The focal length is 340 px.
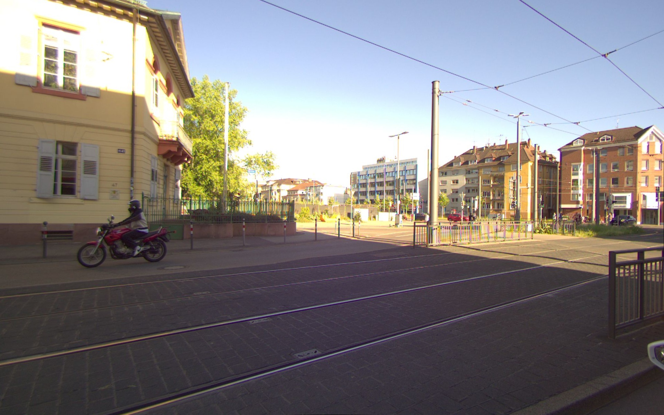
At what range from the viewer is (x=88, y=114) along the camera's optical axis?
42.6 feet

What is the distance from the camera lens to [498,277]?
7094 mm

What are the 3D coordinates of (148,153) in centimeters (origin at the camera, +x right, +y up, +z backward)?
(-830, 244, -1520)

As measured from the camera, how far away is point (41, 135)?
12.2 m

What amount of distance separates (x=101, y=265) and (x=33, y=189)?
22.0 ft

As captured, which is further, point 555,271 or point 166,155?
point 166,155

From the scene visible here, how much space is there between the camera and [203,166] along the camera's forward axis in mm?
51616

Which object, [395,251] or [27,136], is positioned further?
[27,136]

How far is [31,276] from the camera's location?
22.6 ft

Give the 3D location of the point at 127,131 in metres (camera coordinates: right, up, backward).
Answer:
(-8.32, 3.05, -13.68)

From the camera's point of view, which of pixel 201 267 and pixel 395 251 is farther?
pixel 395 251

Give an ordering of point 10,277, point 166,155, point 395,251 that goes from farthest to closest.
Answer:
point 166,155 > point 395,251 > point 10,277

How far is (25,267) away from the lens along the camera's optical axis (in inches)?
314

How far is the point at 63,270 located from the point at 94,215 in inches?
255

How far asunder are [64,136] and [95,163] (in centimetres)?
130

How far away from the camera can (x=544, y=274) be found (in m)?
7.60

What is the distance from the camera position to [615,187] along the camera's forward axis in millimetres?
74064

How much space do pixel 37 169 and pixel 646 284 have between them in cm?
1669

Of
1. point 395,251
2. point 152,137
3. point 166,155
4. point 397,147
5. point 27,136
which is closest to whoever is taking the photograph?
point 395,251

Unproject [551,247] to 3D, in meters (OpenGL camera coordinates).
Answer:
(8.58, -1.40, -13.44)

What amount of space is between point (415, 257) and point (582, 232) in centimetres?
1778

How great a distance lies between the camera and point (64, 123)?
12.6 meters

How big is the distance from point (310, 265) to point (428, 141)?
26.7 feet
